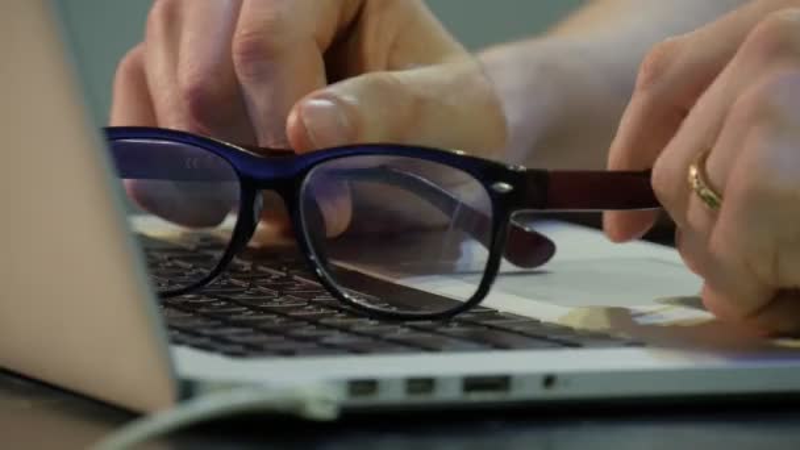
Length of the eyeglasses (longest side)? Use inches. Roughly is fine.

approx. 6 inches

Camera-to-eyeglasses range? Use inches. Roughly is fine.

approx. 21 inches

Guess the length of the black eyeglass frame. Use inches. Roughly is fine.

approx. 6 inches

